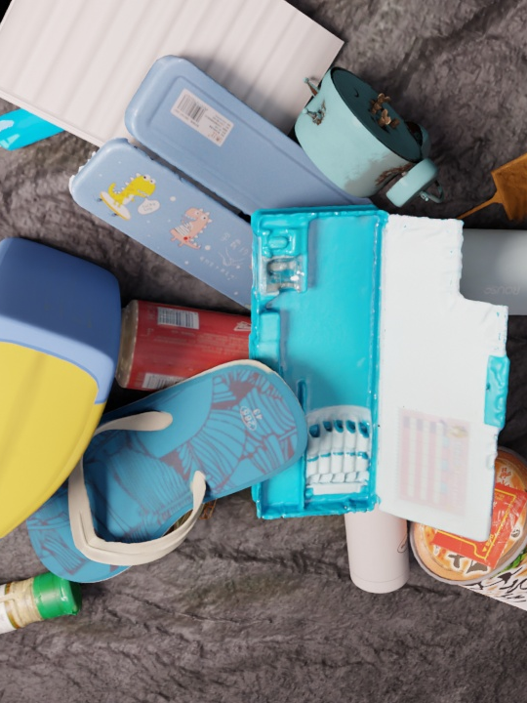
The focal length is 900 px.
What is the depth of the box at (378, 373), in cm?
62.9
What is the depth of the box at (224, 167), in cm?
63.2
